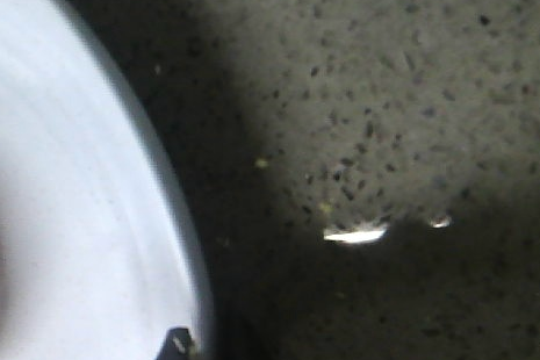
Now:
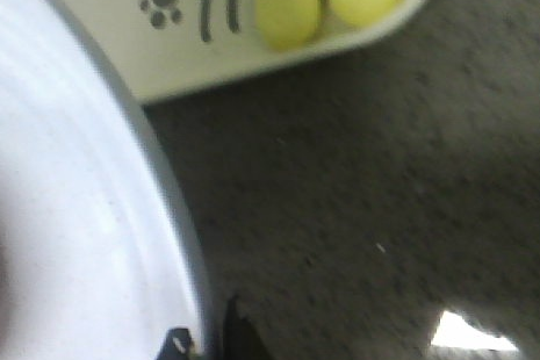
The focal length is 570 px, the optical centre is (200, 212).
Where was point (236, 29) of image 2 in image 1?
out of view
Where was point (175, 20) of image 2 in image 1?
out of view
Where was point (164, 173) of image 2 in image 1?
moved
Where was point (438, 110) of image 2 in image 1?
out of view
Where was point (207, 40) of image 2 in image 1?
out of view
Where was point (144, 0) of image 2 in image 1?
out of view
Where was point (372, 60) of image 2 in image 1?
out of view
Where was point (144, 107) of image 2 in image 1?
out of view
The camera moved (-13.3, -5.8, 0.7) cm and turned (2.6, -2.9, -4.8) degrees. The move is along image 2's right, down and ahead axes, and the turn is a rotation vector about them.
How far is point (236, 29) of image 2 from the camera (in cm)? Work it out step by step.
Match in image 1: out of view, so can't triangulate
Depth ~ 19.7 cm
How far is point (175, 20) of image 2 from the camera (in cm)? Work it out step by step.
Match in image 1: out of view, so can't triangulate
Depth ~ 21.4 cm
